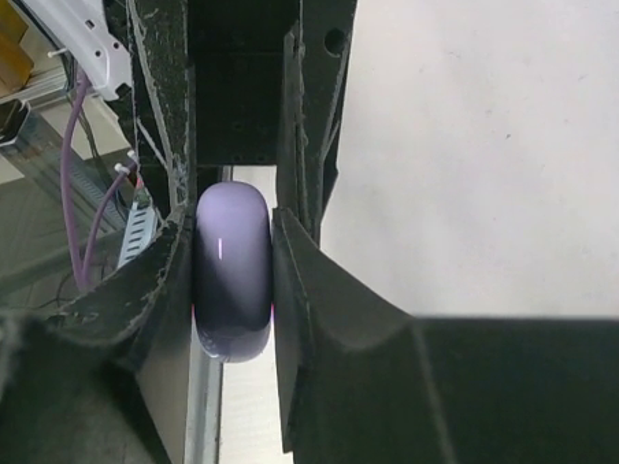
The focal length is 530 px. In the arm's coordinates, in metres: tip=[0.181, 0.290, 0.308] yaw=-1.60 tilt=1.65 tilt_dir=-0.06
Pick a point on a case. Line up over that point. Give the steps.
Case: pixel (233, 281)
Spot straight below the gripper: (235, 217)
Offset right in the image ≈ 0.004 m
Offset up in the image ≈ -0.026 m
Image right, in the arm's axes = (cos(yaw), sin(yaw)) = (cos(-1.60), sin(-1.60)) = (-0.029, -1.000)
Image up, in the arm's axes = (-sin(yaw), cos(yaw)) = (1.000, -0.029)
Move = offset right × image right + offset up × image up = 0.004 × (-0.029, -1.000) + (-0.026) × (1.000, -0.029) = (-0.026, -0.003) m
Target = tip + move = (0.181, 0.290) + (-0.026, -0.003) = (0.155, 0.287) m
Distance to move = √((-0.026)² + (-0.003)²) = 0.026 m
Already lined up (within 0.02 m)? 0.026 ≥ 0.02, so no
